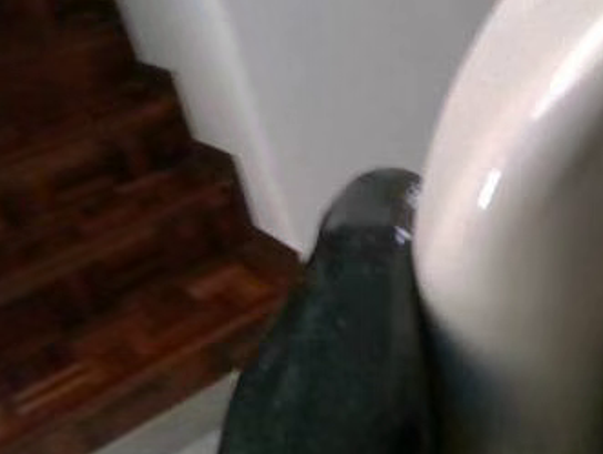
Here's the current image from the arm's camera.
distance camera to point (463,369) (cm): 6.5
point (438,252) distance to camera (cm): 6.2
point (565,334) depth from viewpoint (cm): 6.0
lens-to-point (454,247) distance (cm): 6.0
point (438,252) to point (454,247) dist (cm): 0.2
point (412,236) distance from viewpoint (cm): 6.7
